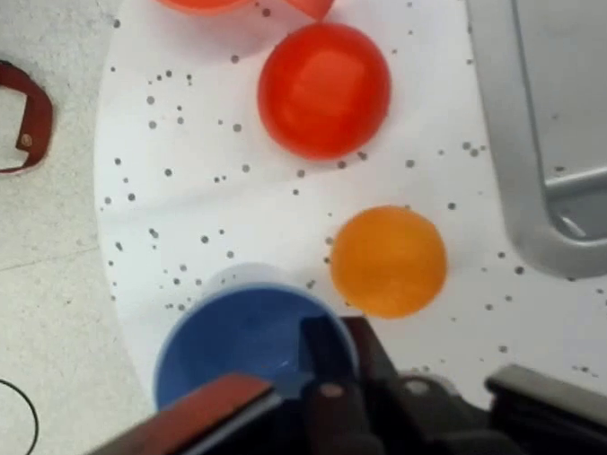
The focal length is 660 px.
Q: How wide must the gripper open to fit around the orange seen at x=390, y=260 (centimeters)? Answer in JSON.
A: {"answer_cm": 4}
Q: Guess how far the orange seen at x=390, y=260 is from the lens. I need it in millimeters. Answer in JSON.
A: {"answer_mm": 229}
